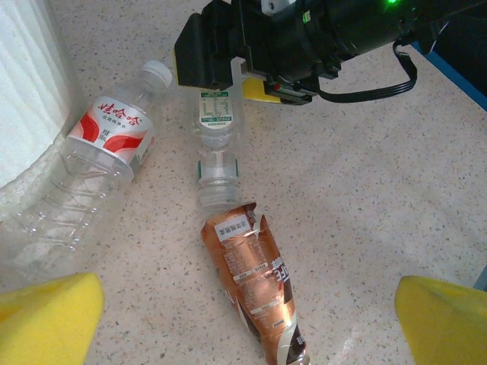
Q1. Is the gripper to the right of the green-and-white label? Reply YES or NO.
A1. YES

Q2. To reach the green-and-white label in this image, which way should the brown-labelled bottle go vertically?
A2. up

